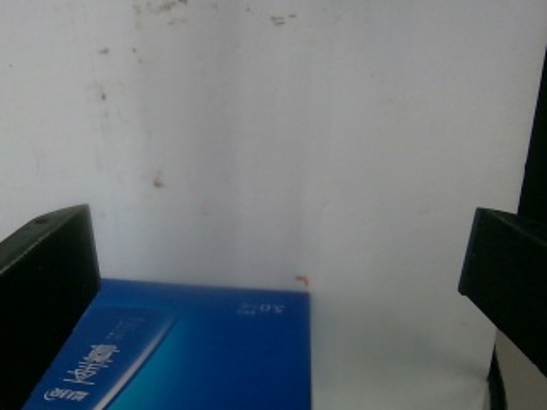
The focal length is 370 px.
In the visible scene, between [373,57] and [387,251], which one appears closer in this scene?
[373,57]

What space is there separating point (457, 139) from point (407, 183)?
4.2cm

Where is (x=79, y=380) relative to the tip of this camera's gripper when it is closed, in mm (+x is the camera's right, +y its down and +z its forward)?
(-105, 88, 78)

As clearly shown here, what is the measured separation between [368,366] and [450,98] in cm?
21.4

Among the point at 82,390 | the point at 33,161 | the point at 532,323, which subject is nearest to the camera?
the point at 532,323

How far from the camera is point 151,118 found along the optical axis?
26.8cm

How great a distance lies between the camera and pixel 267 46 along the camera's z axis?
0.249m

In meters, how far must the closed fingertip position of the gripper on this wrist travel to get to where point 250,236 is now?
0.175

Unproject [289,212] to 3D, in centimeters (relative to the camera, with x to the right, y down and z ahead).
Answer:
(1.1, 0.6, 27.9)

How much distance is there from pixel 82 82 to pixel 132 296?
0.166 metres

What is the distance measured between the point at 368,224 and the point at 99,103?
219mm

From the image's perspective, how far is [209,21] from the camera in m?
0.247

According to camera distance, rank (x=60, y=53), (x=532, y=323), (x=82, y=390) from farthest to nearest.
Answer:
(x=60, y=53) > (x=82, y=390) > (x=532, y=323)

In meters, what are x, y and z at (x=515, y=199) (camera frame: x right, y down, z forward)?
(0.164, -0.004, 0.266)

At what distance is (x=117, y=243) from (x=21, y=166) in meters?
0.101

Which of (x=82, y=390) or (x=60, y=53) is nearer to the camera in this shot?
(x=82, y=390)

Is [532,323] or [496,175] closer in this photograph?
[532,323]

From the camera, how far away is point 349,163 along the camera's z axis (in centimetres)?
26.6

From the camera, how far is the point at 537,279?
0.076m

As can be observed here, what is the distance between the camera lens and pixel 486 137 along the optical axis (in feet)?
0.838

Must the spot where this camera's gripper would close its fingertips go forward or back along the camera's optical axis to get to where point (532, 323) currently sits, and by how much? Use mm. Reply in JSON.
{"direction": "back", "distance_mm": 36}

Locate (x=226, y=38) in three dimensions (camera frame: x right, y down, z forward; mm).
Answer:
(-32, -113, 249)

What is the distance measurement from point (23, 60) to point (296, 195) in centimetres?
23.0

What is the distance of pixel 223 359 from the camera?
0.216m

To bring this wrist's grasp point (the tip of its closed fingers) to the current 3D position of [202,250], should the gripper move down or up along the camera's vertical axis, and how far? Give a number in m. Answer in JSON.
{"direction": "down", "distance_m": 0.029}

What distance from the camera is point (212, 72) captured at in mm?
256

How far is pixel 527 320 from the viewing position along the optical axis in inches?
3.12
